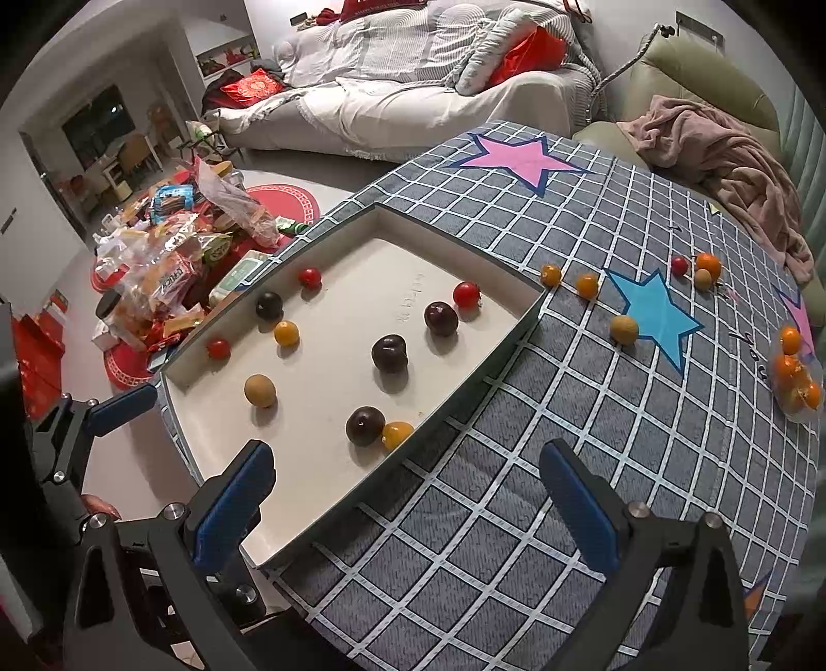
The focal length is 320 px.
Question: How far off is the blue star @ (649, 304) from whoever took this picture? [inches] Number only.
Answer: 9.8

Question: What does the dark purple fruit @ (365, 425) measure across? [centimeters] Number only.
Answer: 2.3

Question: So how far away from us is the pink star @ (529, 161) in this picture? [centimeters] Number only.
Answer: 41.1

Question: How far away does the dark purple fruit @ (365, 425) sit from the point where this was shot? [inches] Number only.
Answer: 8.0

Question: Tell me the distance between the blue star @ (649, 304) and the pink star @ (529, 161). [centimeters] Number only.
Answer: 30.5

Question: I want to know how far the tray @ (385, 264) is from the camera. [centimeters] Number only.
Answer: 30.8

